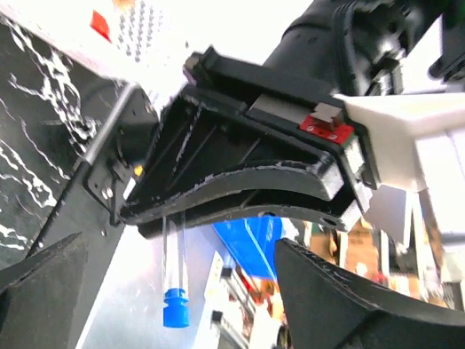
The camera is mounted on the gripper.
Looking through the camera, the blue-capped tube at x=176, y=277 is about 173 millimetres away.
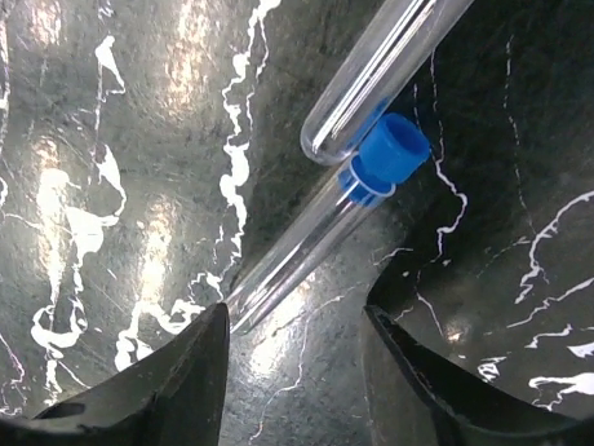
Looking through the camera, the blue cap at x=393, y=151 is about 103 millimetres away.
